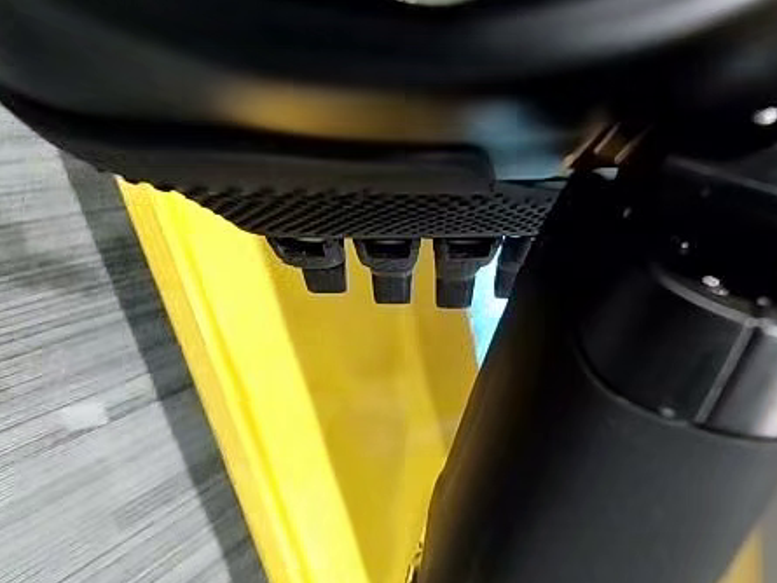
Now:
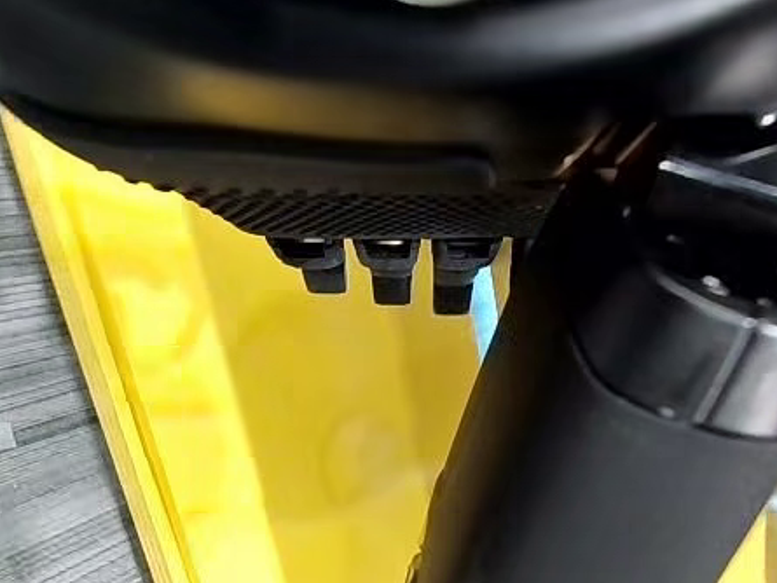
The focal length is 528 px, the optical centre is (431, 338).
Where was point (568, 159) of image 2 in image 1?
on the gripper
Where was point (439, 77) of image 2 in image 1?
on the gripper
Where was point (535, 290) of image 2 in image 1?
on the gripper
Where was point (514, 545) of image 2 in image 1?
on the gripper
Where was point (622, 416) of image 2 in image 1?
on the gripper
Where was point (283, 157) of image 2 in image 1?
on the gripper
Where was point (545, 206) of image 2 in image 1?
on the gripper
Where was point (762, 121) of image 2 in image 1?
on the gripper
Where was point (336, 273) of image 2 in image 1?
on the gripper
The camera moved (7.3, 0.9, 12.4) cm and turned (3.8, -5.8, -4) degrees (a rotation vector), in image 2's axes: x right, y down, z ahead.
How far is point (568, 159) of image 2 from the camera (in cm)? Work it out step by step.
Match in image 1: it moves with the camera, so can't triangulate
Depth by eye ≈ 6.0 cm
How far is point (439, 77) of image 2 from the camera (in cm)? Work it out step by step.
Match in image 1: it moves with the camera, so can't triangulate
Depth by eye ≈ 4.9 cm
